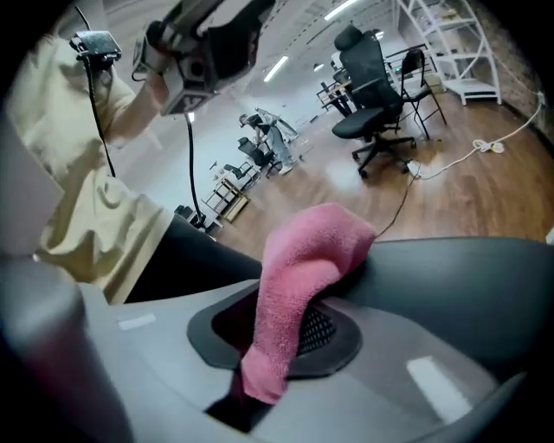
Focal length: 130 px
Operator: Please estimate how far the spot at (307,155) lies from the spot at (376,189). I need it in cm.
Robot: 176.1 cm
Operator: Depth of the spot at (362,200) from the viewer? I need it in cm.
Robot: 87.9 cm
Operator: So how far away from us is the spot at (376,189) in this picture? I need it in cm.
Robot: 83.6 cm
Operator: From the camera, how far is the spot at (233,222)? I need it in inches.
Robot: 102.4 in
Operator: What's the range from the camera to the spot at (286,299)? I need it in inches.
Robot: 2.7 in
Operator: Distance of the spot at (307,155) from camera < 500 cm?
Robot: yes
